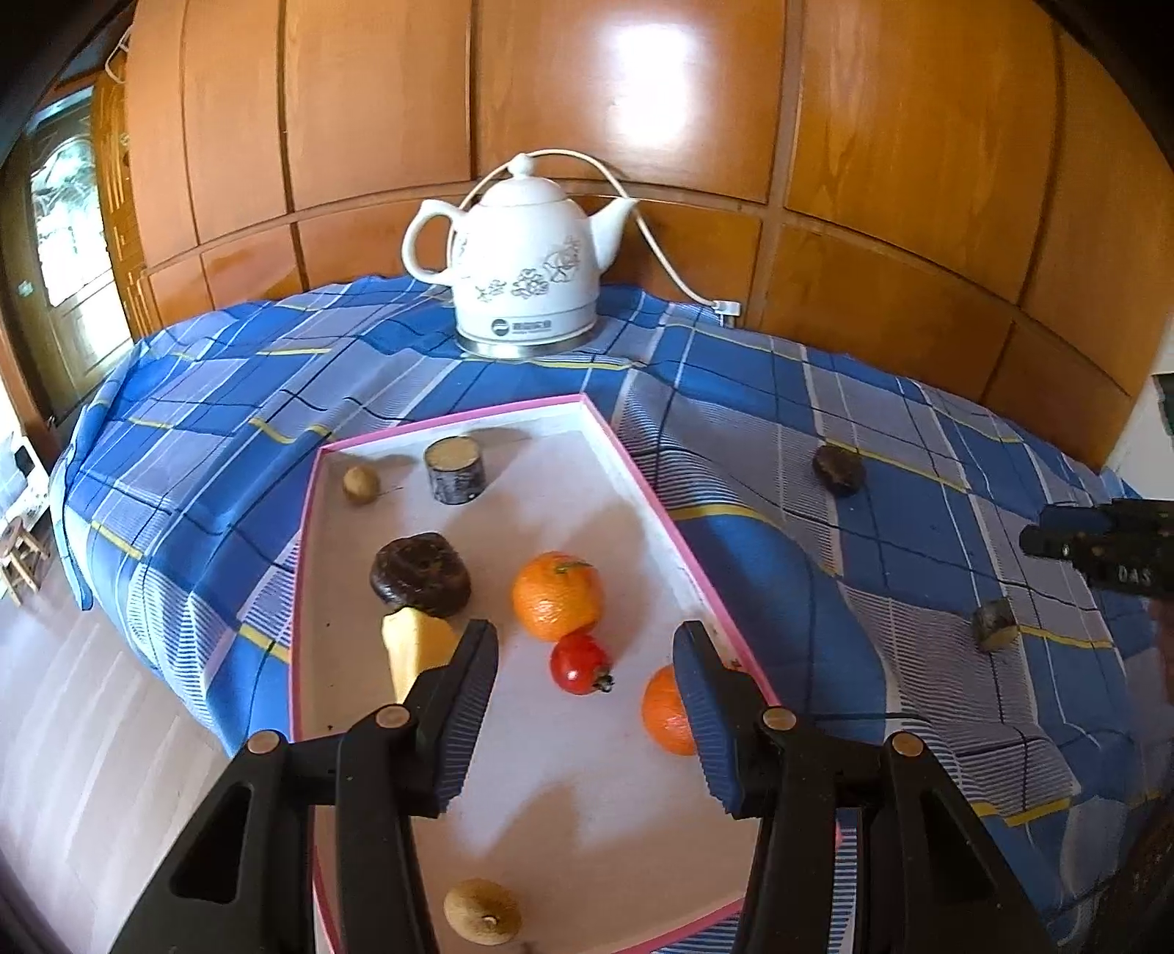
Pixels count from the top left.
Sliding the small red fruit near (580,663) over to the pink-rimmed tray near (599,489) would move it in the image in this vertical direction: up.
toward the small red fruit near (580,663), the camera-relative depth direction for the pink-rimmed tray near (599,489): closer
